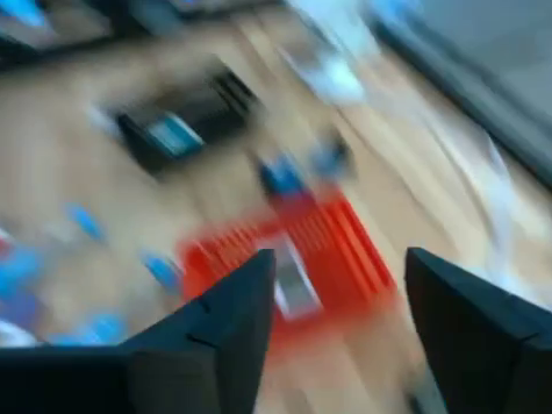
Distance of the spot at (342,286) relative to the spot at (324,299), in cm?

1.8 cm

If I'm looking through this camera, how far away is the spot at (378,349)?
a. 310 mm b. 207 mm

a

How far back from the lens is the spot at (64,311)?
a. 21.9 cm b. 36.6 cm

b

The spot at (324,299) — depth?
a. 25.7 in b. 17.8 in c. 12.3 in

c

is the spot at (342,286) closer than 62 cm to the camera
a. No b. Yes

b

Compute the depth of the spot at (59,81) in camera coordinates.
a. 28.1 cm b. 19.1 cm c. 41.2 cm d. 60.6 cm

d

